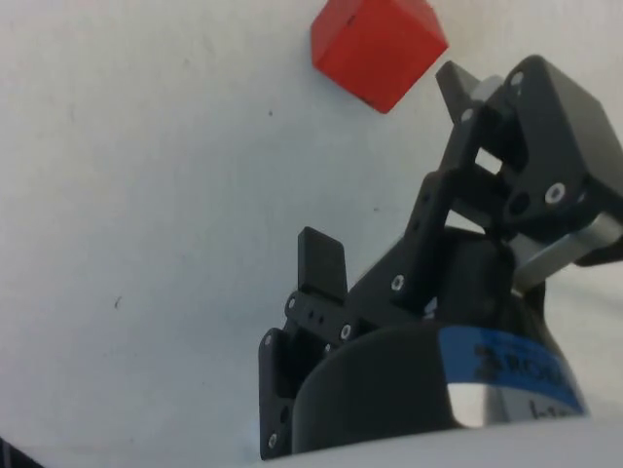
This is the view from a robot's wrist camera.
Q1. What depth would a depth sensor at the camera report for the red cube near column 378, row 46?
a. 288 mm b. 441 mm c. 675 mm d. 189 mm
A1. a

Q2. Guess how far the spot at column 510, row 32 is from the lens.
a. 337 mm b. 155 mm
A2. a

Q3. what is distance of the spot at column 91, row 357 to the camera
a. 1133 mm b. 775 mm c. 362 mm d. 530 mm
A3. d

Q4. Say the depth of the spot at column 164, row 149.
a. 386 mm b. 181 mm
A4. a

Q5. Which of the spot at column 146, row 429 and the spot at column 349, row 102 is at the greater distance from the camera?
a. the spot at column 349, row 102 b. the spot at column 146, row 429
A5. b

Q6. How far does the spot at column 114, row 187 lie from the point of view of this shot?
a. 789 mm b. 209 mm c. 406 mm d. 108 mm
A6. c

